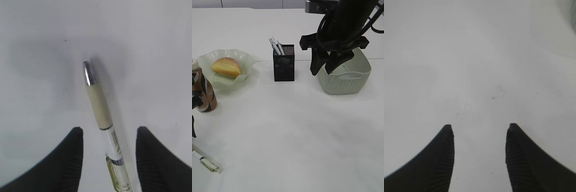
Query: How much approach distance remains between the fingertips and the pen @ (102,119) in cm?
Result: 3.1 centimetres
